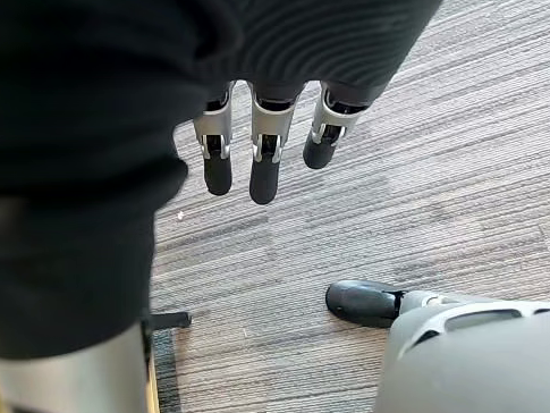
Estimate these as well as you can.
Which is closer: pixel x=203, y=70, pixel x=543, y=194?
pixel x=203, y=70
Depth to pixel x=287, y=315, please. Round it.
57 cm
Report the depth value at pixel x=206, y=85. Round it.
6 cm
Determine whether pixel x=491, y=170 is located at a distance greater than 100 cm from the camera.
no
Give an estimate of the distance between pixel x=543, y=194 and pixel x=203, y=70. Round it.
60 cm
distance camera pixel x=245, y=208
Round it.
63 cm
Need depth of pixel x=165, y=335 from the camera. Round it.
61 cm
